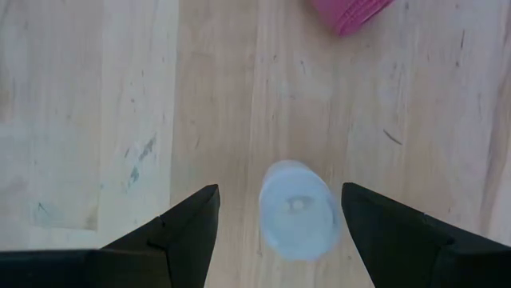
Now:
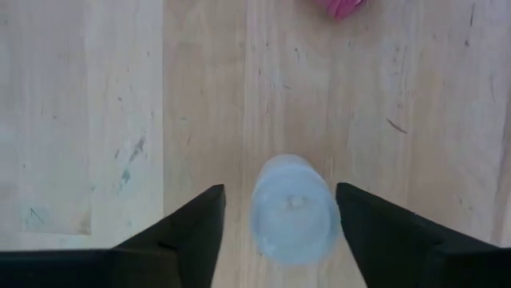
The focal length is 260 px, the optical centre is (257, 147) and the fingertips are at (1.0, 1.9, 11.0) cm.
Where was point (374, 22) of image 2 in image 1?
[374, 41]
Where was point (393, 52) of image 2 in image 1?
[391, 69]
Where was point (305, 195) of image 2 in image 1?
[309, 197]
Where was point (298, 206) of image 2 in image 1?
[304, 206]
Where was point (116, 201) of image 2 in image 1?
[124, 198]
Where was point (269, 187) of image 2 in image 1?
[275, 189]
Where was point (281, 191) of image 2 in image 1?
[286, 193]
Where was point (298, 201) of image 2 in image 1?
[302, 202]
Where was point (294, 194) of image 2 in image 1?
[298, 195]
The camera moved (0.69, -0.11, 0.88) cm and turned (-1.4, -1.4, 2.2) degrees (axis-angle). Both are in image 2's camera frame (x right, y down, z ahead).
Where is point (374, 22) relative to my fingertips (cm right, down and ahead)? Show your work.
Match in image 1: (374, 41)
Lens distortion: small
Corrected for the turn = (374, 41) rotated by (1.4, 1.4, -2.2) degrees = (379, 28)
Disparity in y = 28 - 22 = 6 px, too small to triangulate
Depth ≈ 13.5 cm
Right of the camera = (x - centre x) × depth / focal length = (374 - 257) × 13.5 / 260 = 6.1 cm
Down from the camera = (y - centre y) × depth / focal length = (22 - 147) × 13.5 / 260 = -6.5 cm
From the fingertips = (right, down, depth) - fingertips = (6.1, -6.5, 13.5) - (1.0, 1.9, 11.0) = (5.1, -8.4, 2.5) cm
Between the fingers? no
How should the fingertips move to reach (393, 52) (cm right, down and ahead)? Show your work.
Match in image 1: (391, 69)
Lens distortion: small
Corrected for the turn = (391, 69) rotated by (1.4, 1.4, -2.2) degrees = (397, 56)
Disparity in x = 397 - 393 = 4 px, too small to triangulate
Depth ≈ 13.6 cm
Right of the camera = (x - centre x) × depth / focal length = (393 - 257) × 13.6 / 260 = 7.1 cm
Down from the camera = (y - centre y) × depth / focal length = (52 - 147) × 13.6 / 260 = -5.0 cm
From the fingertips = (right, down, depth) - fingertips = (7.1, -5.0, 13.6) - (1.0, 1.9, 11.0) = (6.1, -6.9, 2.6) cm
Between the fingers? no
